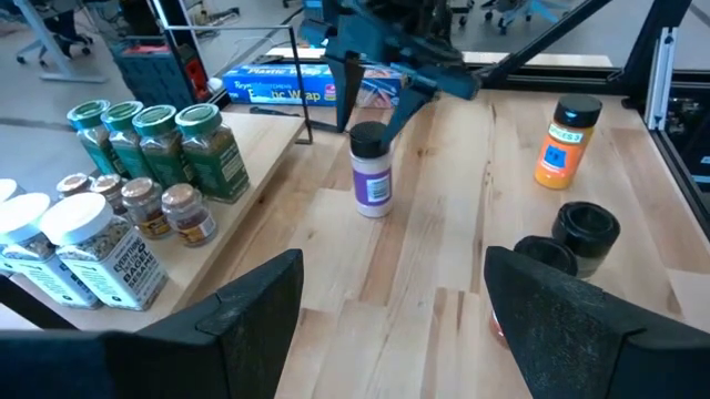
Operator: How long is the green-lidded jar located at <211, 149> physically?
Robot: 112mm
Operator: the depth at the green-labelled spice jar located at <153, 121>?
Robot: 364mm
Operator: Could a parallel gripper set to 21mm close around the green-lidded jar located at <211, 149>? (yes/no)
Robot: No
